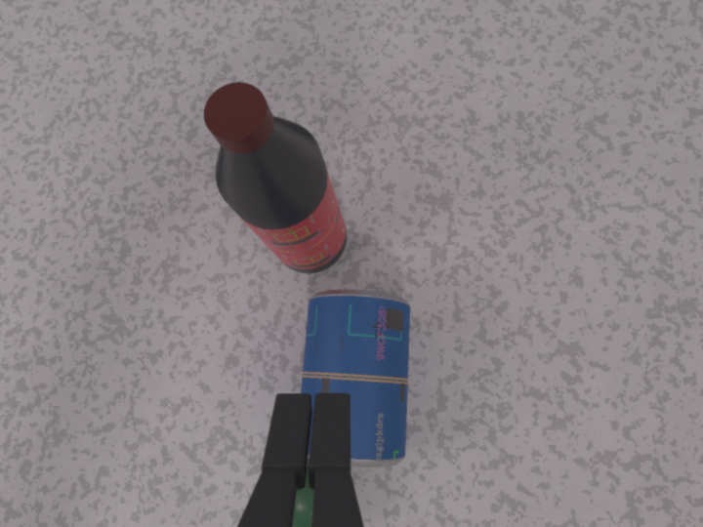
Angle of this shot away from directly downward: 16 degrees
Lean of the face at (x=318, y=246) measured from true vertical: 0 degrees
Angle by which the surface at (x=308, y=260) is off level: 90 degrees
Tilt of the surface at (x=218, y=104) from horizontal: 0 degrees
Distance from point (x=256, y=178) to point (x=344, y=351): 125 mm
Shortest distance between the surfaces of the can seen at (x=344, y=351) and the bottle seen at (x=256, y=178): 28 mm
